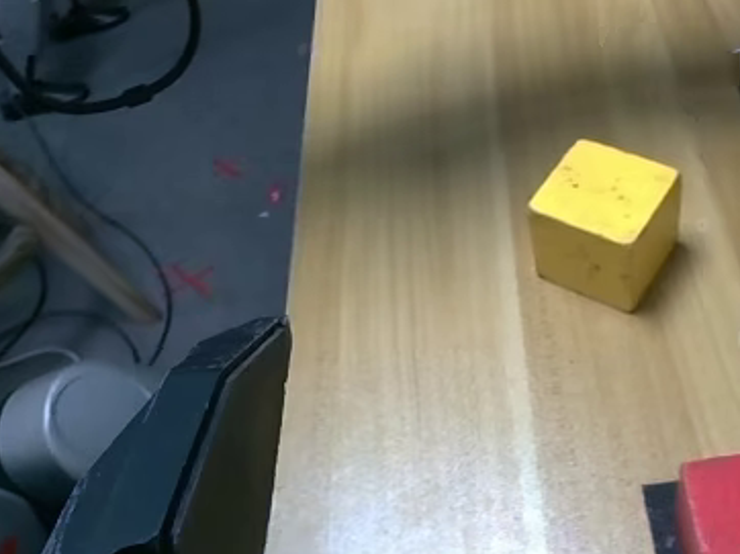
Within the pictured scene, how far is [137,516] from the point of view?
0.266ft

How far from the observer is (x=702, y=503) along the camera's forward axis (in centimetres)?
19.4

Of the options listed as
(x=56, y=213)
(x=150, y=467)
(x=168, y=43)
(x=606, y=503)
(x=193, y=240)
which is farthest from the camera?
(x=168, y=43)

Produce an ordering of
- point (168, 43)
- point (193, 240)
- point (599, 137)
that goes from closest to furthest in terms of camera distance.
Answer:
point (599, 137)
point (193, 240)
point (168, 43)

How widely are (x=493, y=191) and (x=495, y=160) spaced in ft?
0.060

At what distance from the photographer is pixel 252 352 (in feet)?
0.363

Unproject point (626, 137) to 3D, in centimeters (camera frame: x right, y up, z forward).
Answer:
(11.0, 5.9, 33.9)

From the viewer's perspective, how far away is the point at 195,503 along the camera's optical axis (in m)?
0.085

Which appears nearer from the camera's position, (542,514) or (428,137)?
(542,514)

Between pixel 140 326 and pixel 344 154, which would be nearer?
pixel 344 154

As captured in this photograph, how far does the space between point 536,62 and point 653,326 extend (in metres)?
0.164

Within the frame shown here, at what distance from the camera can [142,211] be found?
63.38 inches

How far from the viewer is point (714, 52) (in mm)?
360

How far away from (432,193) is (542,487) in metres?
0.144

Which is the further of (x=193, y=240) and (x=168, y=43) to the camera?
(x=168, y=43)

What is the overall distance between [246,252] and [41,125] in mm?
716

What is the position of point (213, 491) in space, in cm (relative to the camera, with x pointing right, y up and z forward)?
(-1.8, -2.4, 9.1)

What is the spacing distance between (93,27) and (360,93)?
6.230 ft

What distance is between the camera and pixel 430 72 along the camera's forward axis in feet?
1.311

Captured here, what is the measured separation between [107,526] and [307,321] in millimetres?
237

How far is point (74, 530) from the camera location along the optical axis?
0.080 metres

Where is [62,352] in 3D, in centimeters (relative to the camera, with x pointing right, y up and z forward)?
(-52.3, -13.1, 141.0)

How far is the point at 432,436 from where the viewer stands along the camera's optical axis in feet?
0.889
